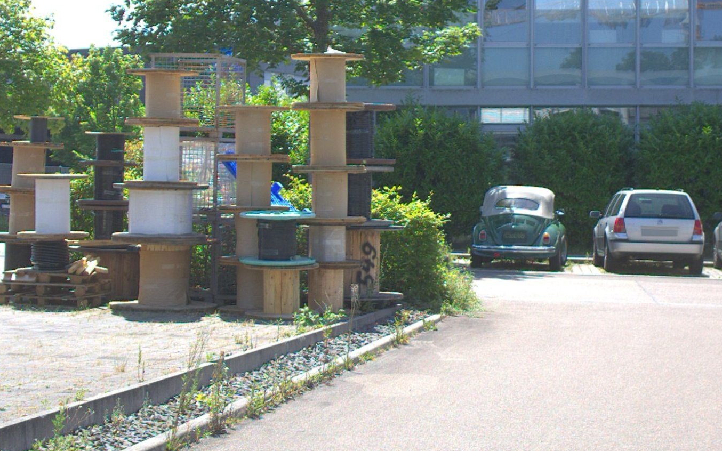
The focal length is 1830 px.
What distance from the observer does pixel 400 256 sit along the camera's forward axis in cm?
2186

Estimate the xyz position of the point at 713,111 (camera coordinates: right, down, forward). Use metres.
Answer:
(7.33, -2.37, 38.07)

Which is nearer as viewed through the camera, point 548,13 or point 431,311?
point 431,311

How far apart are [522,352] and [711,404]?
13.8 feet

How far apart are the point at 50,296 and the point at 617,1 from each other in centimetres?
2411

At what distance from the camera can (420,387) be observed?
14.5 metres

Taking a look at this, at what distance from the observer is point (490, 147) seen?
124ft

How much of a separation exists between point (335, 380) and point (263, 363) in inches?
22.9

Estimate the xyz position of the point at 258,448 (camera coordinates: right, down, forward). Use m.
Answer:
(-0.61, 1.34, 11.01)

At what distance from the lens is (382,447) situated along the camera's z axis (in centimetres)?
1106

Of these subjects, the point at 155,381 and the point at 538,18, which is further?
the point at 538,18

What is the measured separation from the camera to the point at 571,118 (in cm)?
3879

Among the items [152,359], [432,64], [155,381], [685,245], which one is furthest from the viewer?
[432,64]

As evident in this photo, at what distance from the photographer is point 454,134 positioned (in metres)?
37.9

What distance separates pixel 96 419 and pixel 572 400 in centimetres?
438

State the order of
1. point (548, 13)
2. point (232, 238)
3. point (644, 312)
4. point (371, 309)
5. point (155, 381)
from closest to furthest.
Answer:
point (155, 381), point (371, 309), point (232, 238), point (644, 312), point (548, 13)

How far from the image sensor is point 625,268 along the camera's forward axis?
31.9m

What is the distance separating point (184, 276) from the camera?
65.6 feet

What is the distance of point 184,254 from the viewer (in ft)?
65.5

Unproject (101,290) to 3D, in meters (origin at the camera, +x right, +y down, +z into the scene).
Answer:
(-2.89, 0.72, 20.25)

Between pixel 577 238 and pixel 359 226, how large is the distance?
1339cm

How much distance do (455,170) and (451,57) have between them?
3375 mm

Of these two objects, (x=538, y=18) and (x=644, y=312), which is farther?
(x=538, y=18)
